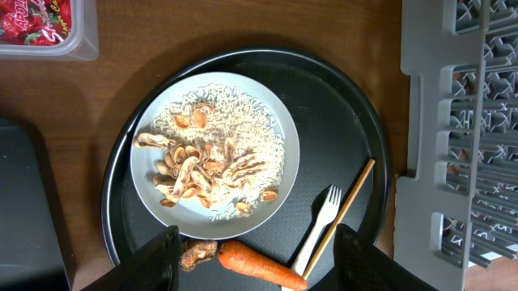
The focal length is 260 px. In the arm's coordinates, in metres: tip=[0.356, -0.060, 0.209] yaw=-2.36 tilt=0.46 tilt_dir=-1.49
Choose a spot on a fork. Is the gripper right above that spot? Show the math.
Fork: pixel (328, 212)
Going straight down, the gripper lands at: (203, 158)
Gap right in the picture: about 0.166 m
Gap up in the picture: about -0.084 m
Picture right, in the arm's axes = (cos(yaw), sin(yaw)) = (cos(-2.36), sin(-2.36)) = (-0.710, -0.704)
Picture up, in the arm's axes = (-sin(yaw), cos(yaw)) = (0.704, -0.710)
Move = gap right * picture right + gap up * picture up = 0.166 * (-0.710, -0.704) + (-0.084) * (0.704, -0.710) = (-0.177, -0.057) m
Goal = tip + move = (0.356, -0.060) + (-0.177, -0.057) = (0.179, -0.117) m
Length of the move = sqrt((-0.177)^2 + (-0.057)^2) = 0.186 m
Lined up (within 0.02 m)? 0.186 >= 0.02, so no
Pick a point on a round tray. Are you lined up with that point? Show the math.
Round tray: pixel (326, 102)
Going straight down, the gripper lands at: (203, 158)
Gap right in the picture: about 0.162 m
Gap up in the picture: about 0.064 m
Picture right, in the arm's axes = (cos(yaw), sin(yaw)) = (cos(-2.36), sin(-2.36)) = (-0.710, -0.704)
Picture up, in the arm's axes = (-sin(yaw), cos(yaw)) = (0.704, -0.710)
Move = gap right * picture right + gap up * picture up = 0.162 * (-0.710, -0.704) + 0.064 * (0.704, -0.710) = (-0.070, -0.159) m
Goal = tip + move = (0.356, -0.060) + (-0.070, -0.159) = (0.286, -0.219) m
Length of the move = sqrt((-0.070)^2 + (-0.159)^2) = 0.174 m
Lined up (within 0.02 m)? 0.174 >= 0.02, so no
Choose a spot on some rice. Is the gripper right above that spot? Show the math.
Rice: pixel (241, 120)
Going straight down, the gripper lands at: (203, 158)
Gap right in the picture: about 0.044 m
Gap up in the picture: about 0.040 m
Picture right, in the arm's axes = (cos(yaw), sin(yaw)) = (cos(-2.36), sin(-2.36)) = (-0.710, -0.704)
Picture up, in the arm's axes = (-sin(yaw), cos(yaw)) = (0.704, -0.710)
Move = gap right * picture right + gap up * picture up = 0.044 * (-0.710, -0.704) + 0.040 * (0.704, -0.710) = (-0.003, -0.059) m
Goal = tip + move = (0.356, -0.060) + (-0.003, -0.059) = (0.353, -0.119) m
Length of the move = sqrt((-0.003)^2 + (-0.059)^2) = 0.059 m
Lined up (within 0.02 m)? 0.059 >= 0.02, so no
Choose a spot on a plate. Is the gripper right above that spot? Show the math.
Plate: pixel (188, 215)
Going straight down, the gripper lands at: (203, 158)
Gap right in the picture: about -0.016 m
Gap up in the picture: about -0.069 m
Picture right, in the arm's axes = (cos(yaw), sin(yaw)) = (cos(-2.36), sin(-2.36)) = (-0.710, -0.704)
Picture up, in the arm's axes = (-sin(yaw), cos(yaw)) = (0.704, -0.710)
Move = gap right * picture right + gap up * picture up = -0.016 * (-0.710, -0.704) + (-0.069) * (0.704, -0.710) = (-0.037, 0.060) m
Goal = tip + move = (0.356, -0.060) + (-0.037, 0.060) = (0.319, 0.000) m
Length of the move = sqrt((-0.037)^2 + 0.060^2) = 0.070 m
Lined up (within 0.02 m)? 0.070 >= 0.02, so no
